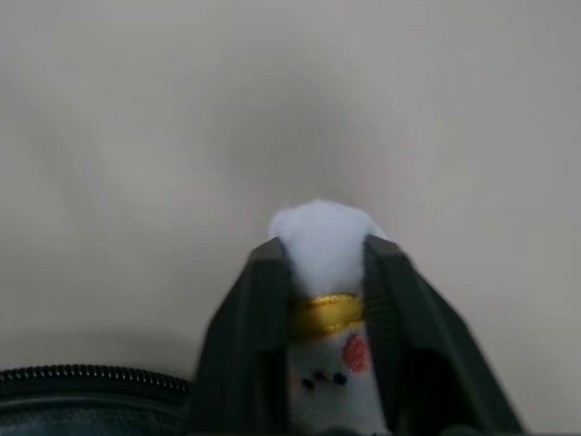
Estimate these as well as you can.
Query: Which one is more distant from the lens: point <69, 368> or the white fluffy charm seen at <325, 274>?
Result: Point <69, 368>
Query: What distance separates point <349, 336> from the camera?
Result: 8.5 cm
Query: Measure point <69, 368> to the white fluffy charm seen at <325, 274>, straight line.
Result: 8.7 cm
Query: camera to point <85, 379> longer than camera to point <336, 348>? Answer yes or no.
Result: Yes
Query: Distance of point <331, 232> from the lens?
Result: 8.9 cm
